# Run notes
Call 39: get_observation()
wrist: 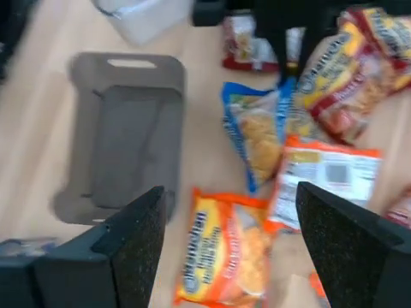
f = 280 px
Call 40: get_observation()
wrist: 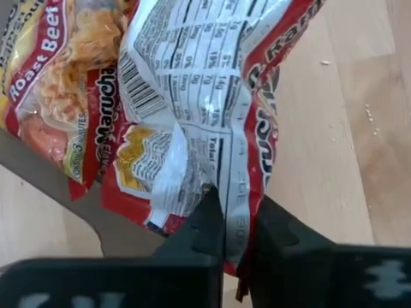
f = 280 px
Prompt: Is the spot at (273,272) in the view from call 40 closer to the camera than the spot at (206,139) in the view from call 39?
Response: yes

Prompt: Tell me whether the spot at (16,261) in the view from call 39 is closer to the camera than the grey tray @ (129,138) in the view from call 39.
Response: yes

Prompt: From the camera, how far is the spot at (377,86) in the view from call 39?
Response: 358 millimeters

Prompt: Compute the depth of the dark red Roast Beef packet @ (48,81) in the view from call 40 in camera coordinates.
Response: 152 millimeters

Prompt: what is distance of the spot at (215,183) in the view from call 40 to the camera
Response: 83 millimeters

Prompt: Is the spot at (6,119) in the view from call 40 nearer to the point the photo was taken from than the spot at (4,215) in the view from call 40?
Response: yes

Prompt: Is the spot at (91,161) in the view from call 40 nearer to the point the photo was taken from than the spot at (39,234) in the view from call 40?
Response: yes

